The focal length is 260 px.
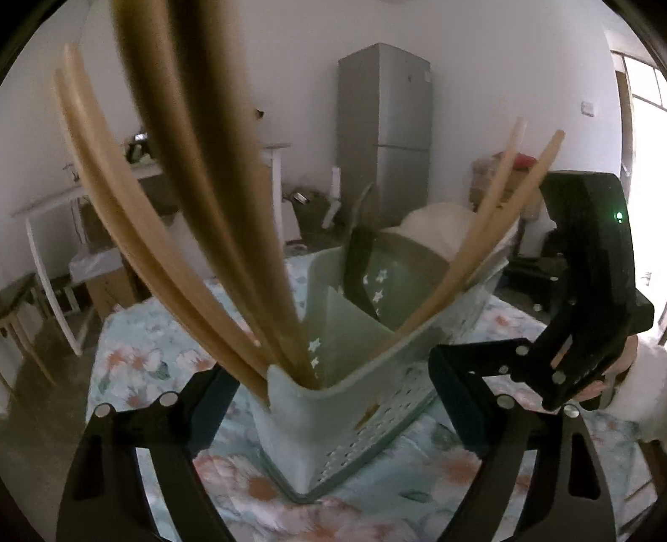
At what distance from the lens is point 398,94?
163.0cm

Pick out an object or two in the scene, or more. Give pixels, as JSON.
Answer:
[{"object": "pale green basket", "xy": [359, 401]}]

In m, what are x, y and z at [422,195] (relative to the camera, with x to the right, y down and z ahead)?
(0.796, -0.677, 2.156)

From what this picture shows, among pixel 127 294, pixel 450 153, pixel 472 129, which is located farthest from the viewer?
pixel 450 153

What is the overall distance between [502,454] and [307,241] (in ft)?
6.371

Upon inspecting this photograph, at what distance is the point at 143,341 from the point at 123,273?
971 millimetres

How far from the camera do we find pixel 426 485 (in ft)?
0.439

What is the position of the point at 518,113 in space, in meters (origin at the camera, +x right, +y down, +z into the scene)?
(1.409, -1.219, 1.313)

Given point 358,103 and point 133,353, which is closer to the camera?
point 133,353

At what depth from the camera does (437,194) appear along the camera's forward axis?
2237mm

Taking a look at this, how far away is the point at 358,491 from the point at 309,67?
101.43 inches

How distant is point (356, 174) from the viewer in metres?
2.074

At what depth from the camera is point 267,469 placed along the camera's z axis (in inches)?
5.57

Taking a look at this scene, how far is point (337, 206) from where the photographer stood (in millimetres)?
2263

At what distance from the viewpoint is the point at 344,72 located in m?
1.813

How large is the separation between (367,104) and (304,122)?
0.590m

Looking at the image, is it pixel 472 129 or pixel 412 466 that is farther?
pixel 472 129

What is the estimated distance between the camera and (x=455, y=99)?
170.9 centimetres
